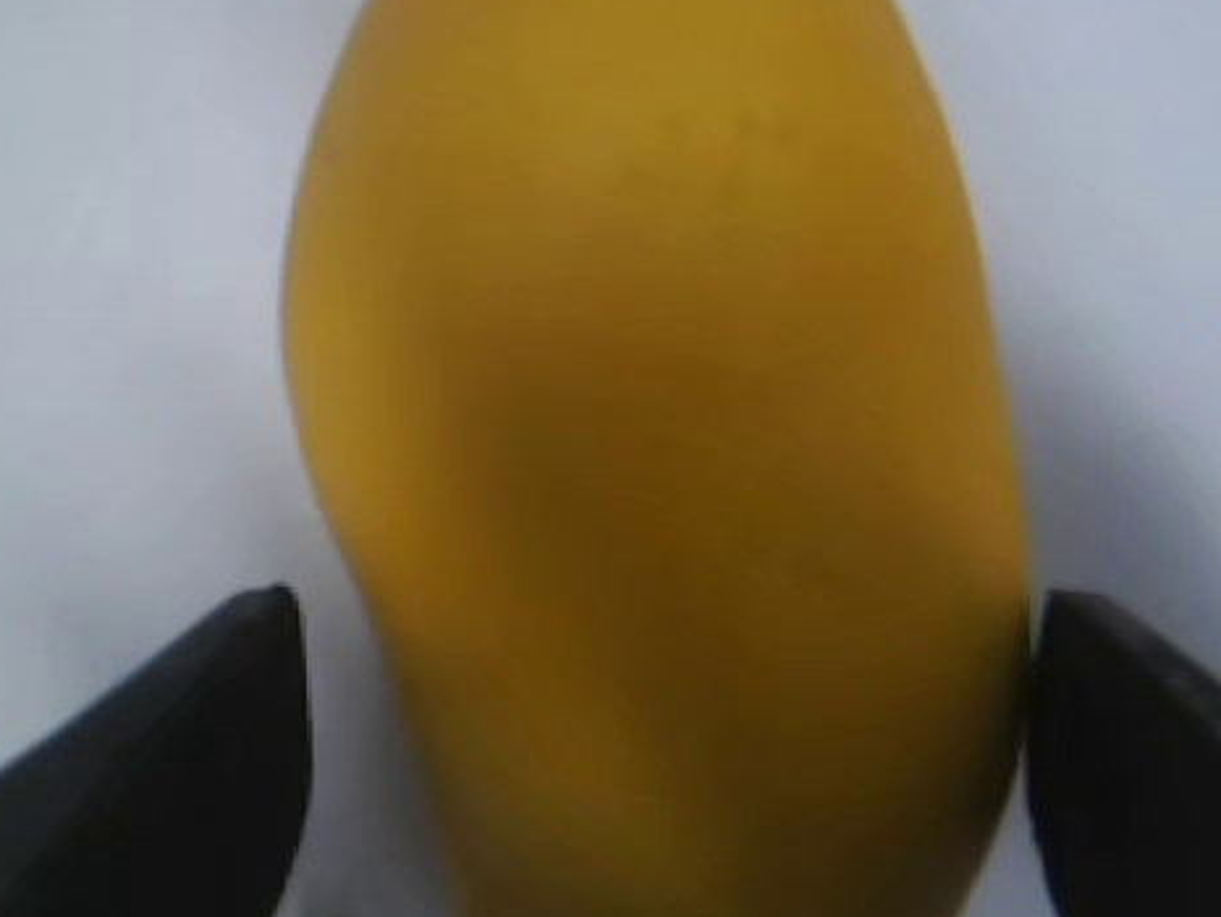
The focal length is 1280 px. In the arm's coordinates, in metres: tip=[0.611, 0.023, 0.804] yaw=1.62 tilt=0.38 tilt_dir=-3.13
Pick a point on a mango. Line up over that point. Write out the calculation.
Mango: at (648, 396)
Going straight down, the gripper lands at: (664, 718)
Offset right in the image: about -0.002 m
Offset up in the image: about 0.031 m
Image right, in the arm's axes = (cos(yaw), sin(yaw)) = (cos(1.62), sin(1.62)) = (-0.049, 0.999)
Image up, in the arm's axes = (-sin(yaw), cos(yaw)) = (-0.999, -0.049)
Move = offset right * image right + offset up * image up = -0.002 * (-0.049, 0.999) + 0.031 * (-0.999, -0.049) = (-0.031, -0.004) m
New position = tip + move = (0.611, 0.023) + (-0.031, -0.004) = (0.580, 0.019) m
Length of the move = sqrt((-0.031)^2 + (-0.004)^2) = 0.031 m
Lined up already (within 0.02 m)? 0.031 >= 0.02, so no
